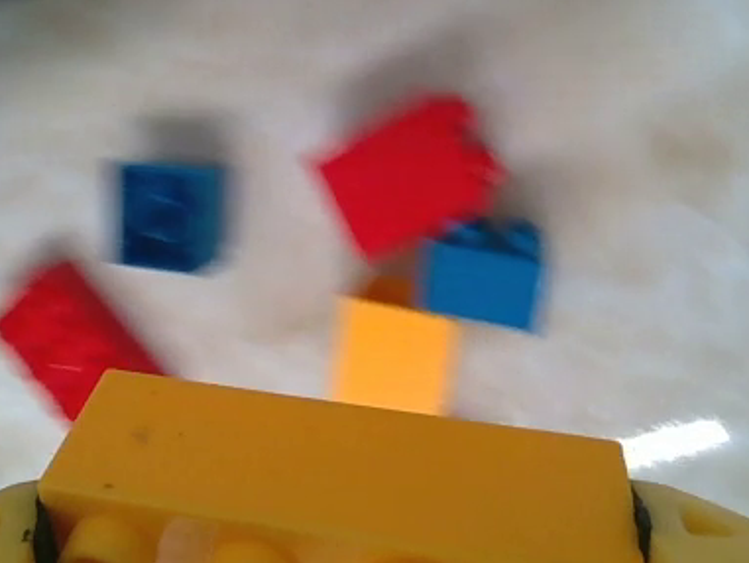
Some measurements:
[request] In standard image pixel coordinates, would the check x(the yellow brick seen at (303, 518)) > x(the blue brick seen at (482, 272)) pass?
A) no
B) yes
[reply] A) no
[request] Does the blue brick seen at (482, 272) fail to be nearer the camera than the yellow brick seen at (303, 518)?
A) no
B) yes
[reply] B) yes
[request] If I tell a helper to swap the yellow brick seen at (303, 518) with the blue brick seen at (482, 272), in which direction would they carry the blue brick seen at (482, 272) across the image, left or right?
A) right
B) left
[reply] B) left
